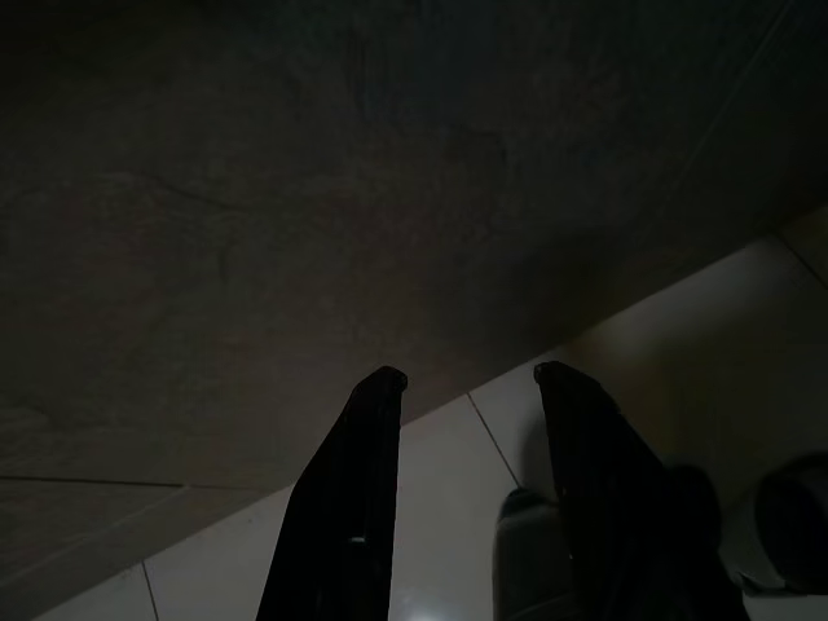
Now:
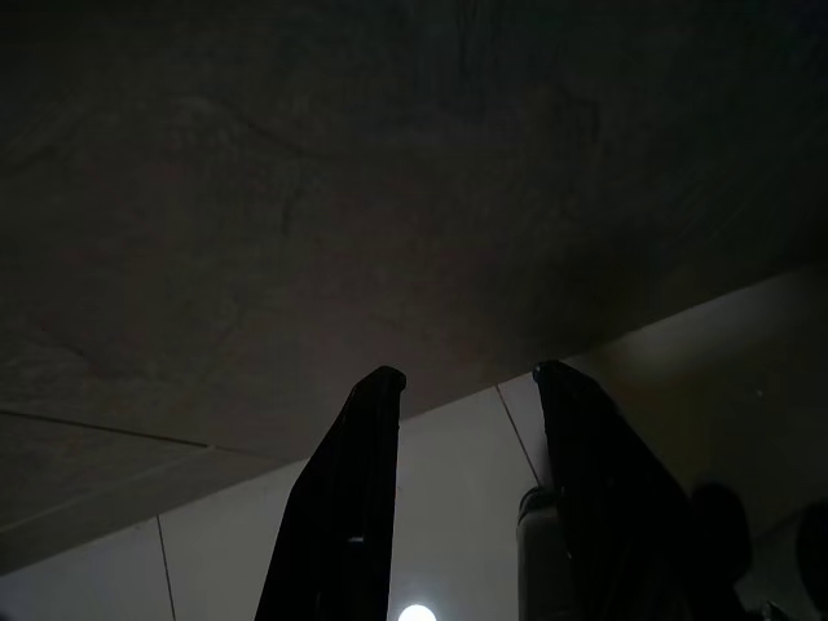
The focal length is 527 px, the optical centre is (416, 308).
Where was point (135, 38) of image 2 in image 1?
[52, 128]
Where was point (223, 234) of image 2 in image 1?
[163, 286]
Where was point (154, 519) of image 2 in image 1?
[139, 565]
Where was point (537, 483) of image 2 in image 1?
[517, 485]
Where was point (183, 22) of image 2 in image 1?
[94, 111]
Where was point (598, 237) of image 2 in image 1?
[531, 247]
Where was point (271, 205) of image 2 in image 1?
[205, 255]
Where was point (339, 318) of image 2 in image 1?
[293, 349]
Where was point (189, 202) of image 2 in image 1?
[126, 261]
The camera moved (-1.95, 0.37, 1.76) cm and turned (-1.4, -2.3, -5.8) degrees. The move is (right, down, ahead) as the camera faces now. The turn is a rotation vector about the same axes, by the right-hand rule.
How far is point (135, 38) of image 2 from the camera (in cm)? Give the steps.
Same point in image 1: (52, 128)
Lens distortion: small
Without the rotation = (52, 128) rotated by (1.4, 2.3, 5.8) degrees = (99, 84)
Parallax in y = 84 - 38 = 46 px
Pixels from centre = 84 - 308 = -224 px
Depth = (focal length * move down - pixels from centre * move ahead) / parallax = (527 * 0.37 - (-224) * 1.76) / 46 = (194.99 - (-394.24)) / 46 = 589.23 / 46 = 12.8 cm
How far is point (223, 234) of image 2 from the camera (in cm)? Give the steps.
Same point in image 1: (163, 286)
Lens distortion: small
Without the rotation = (163, 286) rotated by (1.4, 2.3, 5.8) degrees = (192, 250)
Parallax in x = 192 - 223 = -31 px
Pixels from centre = 192 - 416 = -224 px
Depth = (focal length * move right - pixels from centre * move ahead) / parallax = (527 * (-1.95) - (-224) * 1.76) / (-31) = (-1027.65 - (-394.24)) / (-31) = -633.41 / (-31) = 20.4 cm
